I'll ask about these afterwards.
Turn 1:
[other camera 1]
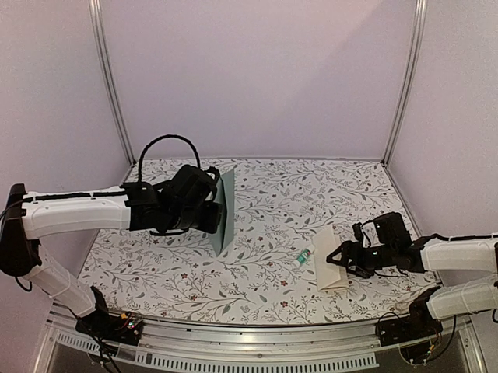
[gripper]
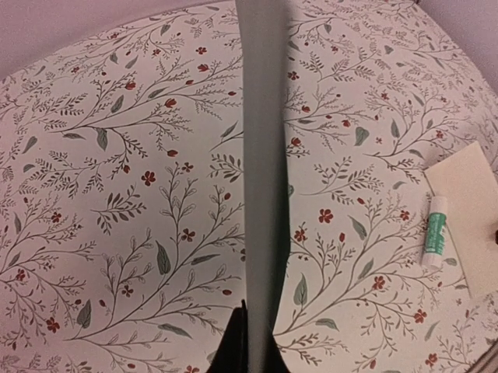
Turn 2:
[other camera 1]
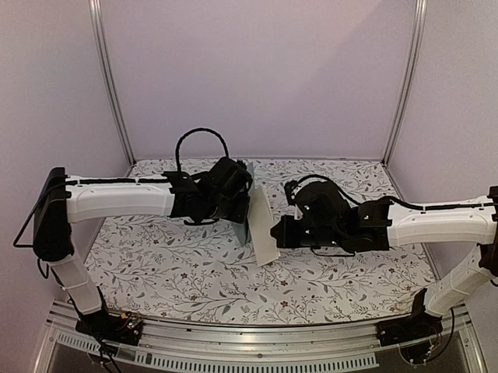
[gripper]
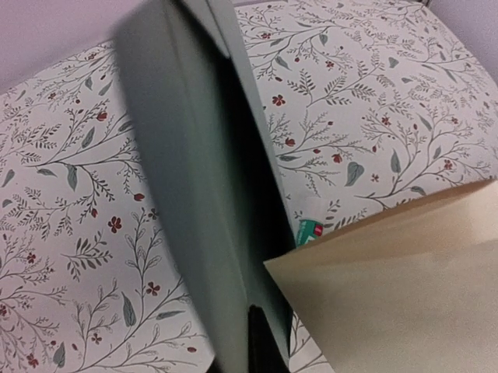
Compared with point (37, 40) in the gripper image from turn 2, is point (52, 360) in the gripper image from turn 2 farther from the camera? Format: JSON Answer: {"answer": false}
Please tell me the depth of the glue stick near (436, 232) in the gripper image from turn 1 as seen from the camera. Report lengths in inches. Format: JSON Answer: {"answer_in": 9.9}
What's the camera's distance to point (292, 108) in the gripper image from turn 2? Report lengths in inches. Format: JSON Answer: {"answer_in": 12.1}
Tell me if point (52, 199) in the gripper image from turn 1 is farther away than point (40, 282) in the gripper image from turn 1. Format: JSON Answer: {"answer": true}
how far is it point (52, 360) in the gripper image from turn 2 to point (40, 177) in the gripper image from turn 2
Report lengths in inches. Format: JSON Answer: {"answer_in": 8.9}
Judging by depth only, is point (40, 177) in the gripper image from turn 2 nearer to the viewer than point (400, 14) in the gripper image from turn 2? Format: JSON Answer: {"answer": true}
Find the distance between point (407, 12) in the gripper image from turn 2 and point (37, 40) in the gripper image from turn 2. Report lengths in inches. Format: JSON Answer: {"answer_in": 28.6}
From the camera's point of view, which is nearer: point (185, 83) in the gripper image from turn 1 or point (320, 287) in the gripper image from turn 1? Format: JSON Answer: {"answer": "point (320, 287) in the gripper image from turn 1"}
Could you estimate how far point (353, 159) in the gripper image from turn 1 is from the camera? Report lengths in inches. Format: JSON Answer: {"answer_in": 11.9}
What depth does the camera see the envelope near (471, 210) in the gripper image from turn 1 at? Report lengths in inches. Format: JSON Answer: {"answer_in": 10.0}
